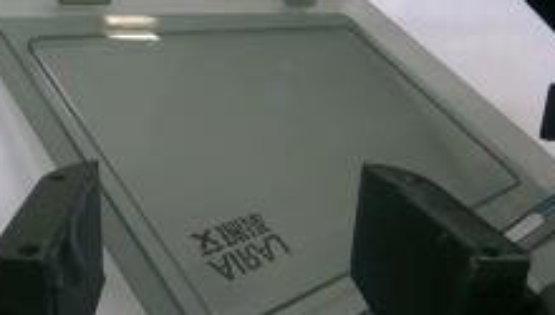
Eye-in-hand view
Input: What is the depth value of the spot at pixel (278, 23)? Report lengths in centimetres. Leave out the unit.
Output: 25.4
Input: The spot at pixel (447, 81) is it farther from camera than the spot at pixel (235, 296)? Write 1 for yes and 0 for no.
Output: 1
Input: the depth at the spot at pixel (238, 296)? Report lengths in centimetres. Leave out the unit.
Output: 14.7
